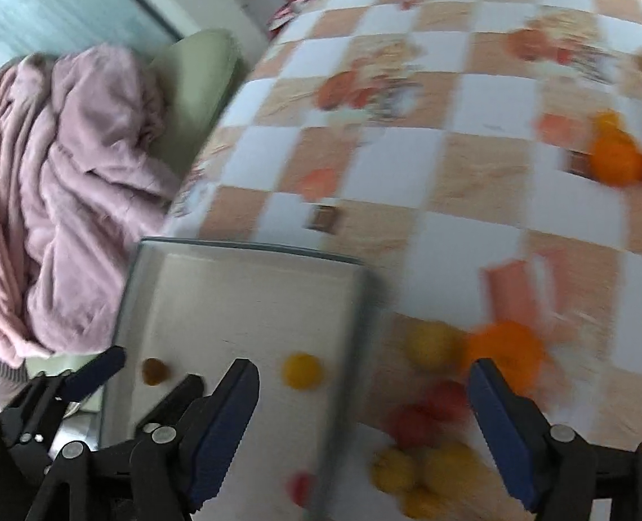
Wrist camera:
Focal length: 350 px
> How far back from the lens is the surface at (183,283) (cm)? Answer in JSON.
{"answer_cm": 27.3}
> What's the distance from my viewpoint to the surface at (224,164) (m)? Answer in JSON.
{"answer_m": 0.310}
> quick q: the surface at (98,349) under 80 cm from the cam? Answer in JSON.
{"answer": true}
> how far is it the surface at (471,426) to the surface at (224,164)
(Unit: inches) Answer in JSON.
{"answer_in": 11.4}
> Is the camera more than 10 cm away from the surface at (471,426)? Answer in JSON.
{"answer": true}
